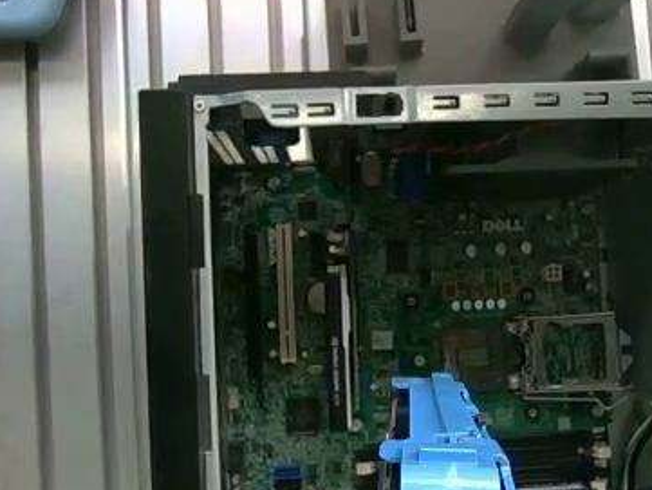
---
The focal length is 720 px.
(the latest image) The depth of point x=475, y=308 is 45.0 centimeters.
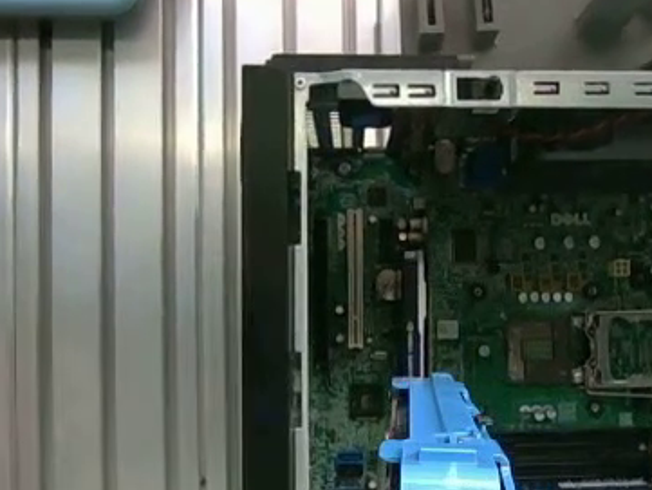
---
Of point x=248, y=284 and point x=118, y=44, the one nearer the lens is point x=248, y=284.
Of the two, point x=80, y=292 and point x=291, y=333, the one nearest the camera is point x=291, y=333.
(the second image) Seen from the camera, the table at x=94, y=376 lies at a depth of 47.4 centimeters.
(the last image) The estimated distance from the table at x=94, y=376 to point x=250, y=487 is 21.8 centimeters.
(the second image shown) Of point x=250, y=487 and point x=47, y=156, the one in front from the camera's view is point x=250, y=487.
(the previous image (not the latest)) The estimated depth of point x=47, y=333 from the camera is 47.7 centimeters.
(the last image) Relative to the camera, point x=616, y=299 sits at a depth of 44.3 centimeters.
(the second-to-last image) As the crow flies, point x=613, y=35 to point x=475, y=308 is 21.1 centimeters.
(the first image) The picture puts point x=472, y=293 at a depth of 44.9 centimeters.
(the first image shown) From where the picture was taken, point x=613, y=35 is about 47.8 centimeters away.
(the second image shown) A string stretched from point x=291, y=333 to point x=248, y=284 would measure 2.7 centimeters.
